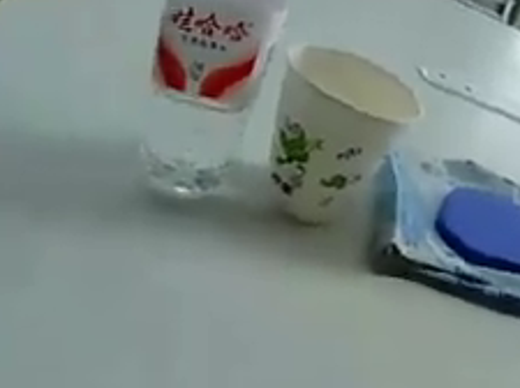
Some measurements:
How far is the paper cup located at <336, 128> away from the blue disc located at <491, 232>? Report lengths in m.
About 0.143 m
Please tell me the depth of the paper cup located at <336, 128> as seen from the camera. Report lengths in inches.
About 8.7 in
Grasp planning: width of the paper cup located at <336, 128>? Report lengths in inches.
About 2.3 in
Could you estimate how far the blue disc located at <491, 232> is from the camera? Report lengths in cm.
About 31.0 cm
